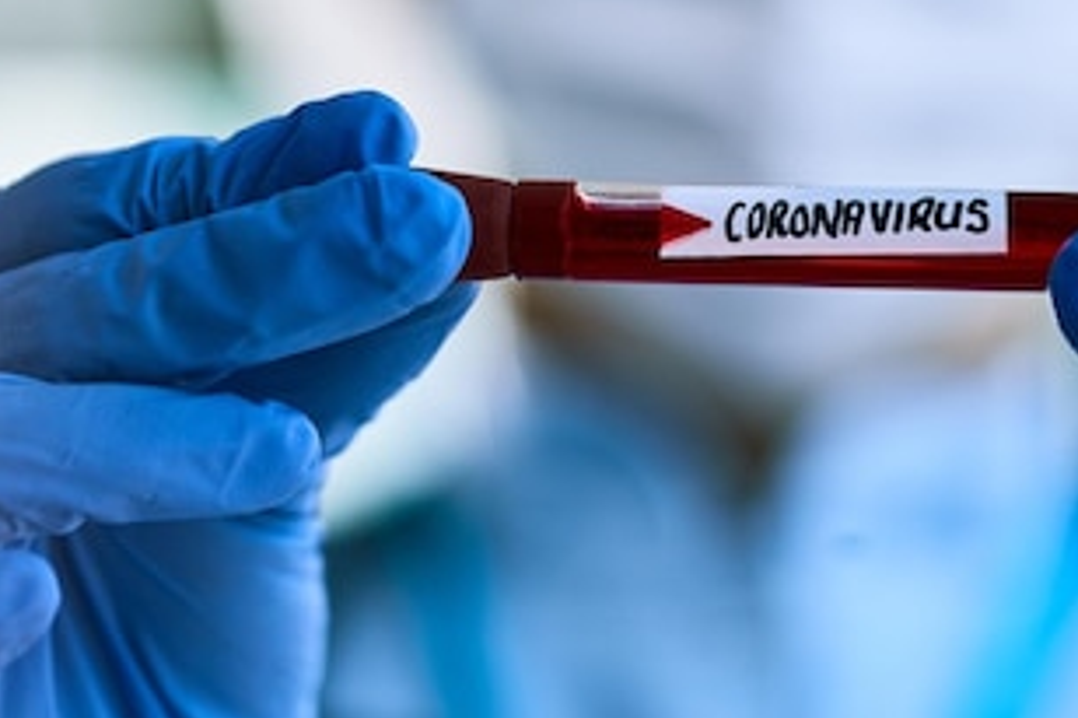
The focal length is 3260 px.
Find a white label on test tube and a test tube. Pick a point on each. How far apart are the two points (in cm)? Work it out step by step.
White label on test tube: pixel (827, 222), depth ≈ 39.1 cm
Test tube: pixel (771, 236), depth ≈ 39.1 cm
Difference in the image plane ≈ 0.7 cm
Depth difference = 39.1 - 39.1 = 0.0 cm
Total distance = sqrt(difference in the image plane^2 + depth difference^2) = sqrt(0.7^2 + 0.0^2) = 0.7 cm
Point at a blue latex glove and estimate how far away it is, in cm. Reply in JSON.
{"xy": [71, 558], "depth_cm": 43.8}
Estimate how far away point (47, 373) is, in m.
0.398
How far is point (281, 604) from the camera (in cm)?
43.8
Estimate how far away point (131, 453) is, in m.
0.385
